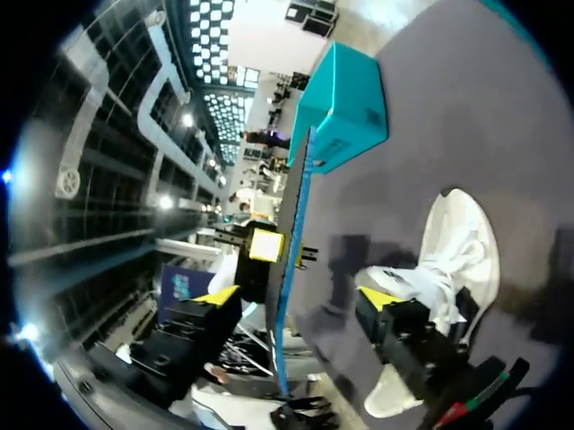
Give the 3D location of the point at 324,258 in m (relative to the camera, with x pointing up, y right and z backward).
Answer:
(-0.124, 0.080, -0.600)

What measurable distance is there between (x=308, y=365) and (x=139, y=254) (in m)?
6.624

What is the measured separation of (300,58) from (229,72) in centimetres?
290.8

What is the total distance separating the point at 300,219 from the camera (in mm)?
110

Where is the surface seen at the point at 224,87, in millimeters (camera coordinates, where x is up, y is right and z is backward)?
(5200, -2918, -5602)

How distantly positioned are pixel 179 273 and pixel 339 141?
1.833 meters

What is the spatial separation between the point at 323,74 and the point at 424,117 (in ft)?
1.335

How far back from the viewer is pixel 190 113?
6.002 metres

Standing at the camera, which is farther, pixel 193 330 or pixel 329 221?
pixel 329 221

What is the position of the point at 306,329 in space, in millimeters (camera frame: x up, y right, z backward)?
(-421, 26, -643)

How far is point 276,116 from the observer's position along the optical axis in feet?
19.413

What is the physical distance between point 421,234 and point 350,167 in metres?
0.313

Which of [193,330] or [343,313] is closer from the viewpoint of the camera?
[193,330]

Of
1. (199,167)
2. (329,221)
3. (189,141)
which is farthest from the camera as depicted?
(199,167)

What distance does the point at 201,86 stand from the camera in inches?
216.25

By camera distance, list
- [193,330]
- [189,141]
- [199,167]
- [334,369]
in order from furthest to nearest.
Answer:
1. [199,167]
2. [189,141]
3. [334,369]
4. [193,330]

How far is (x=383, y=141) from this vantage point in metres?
0.373

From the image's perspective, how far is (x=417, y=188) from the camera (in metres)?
0.277

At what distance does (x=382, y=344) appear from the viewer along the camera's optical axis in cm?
6.7

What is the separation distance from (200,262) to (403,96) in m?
7.640

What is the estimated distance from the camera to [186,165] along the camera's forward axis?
6.789 meters

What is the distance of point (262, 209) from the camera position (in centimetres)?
295.4

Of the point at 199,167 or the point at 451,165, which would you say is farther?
the point at 199,167
